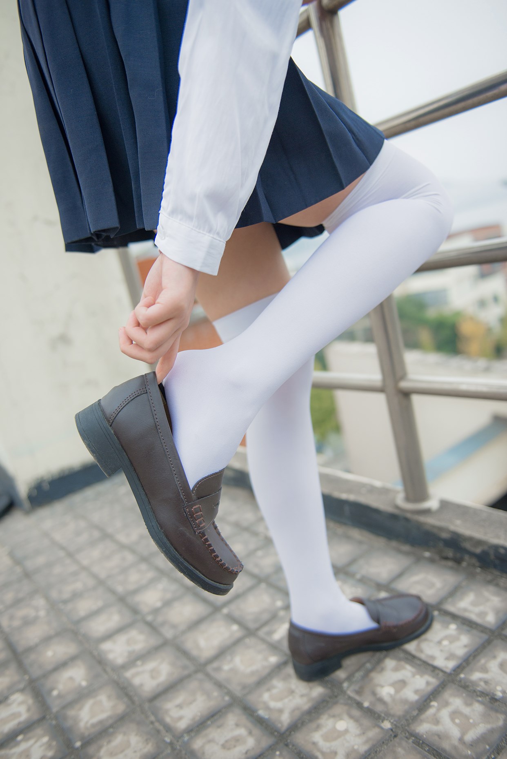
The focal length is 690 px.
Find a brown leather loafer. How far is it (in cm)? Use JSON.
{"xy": [160, 480], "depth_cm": 75.8}
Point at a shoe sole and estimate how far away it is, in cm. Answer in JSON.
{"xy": [118, 461], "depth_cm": 77.4}
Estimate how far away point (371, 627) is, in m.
1.00
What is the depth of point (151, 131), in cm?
71.4
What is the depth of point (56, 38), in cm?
74.6
